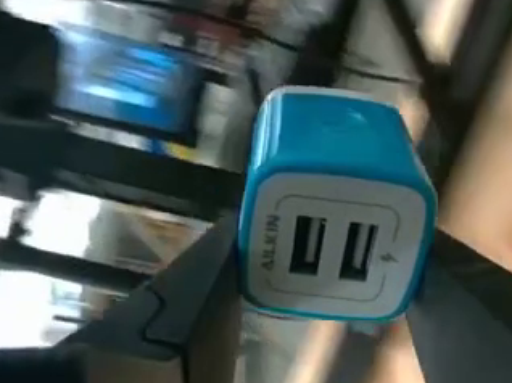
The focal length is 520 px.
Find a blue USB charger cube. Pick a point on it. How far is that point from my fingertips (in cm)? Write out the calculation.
Where the fingertips would meet: at (323, 242), depth ≈ 11.0 cm
Blue USB charger cube: at (335, 227), depth ≈ 8.8 cm
Forward = object depth - fingertip depth = 8.8 - 11.0 = -2.2 cm
Right of the fingertips ≈ 0.0 cm
Down from the fingertips ≈ -0.6 cm
Total distance = sqrt(forward^2 + right^2 + down^2) = sqrt((-2.2)^2 + 0.0^2 + (-0.6)^2) = 2.3 cm
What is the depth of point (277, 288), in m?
0.09
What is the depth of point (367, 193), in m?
0.09
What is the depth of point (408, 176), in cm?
8.5
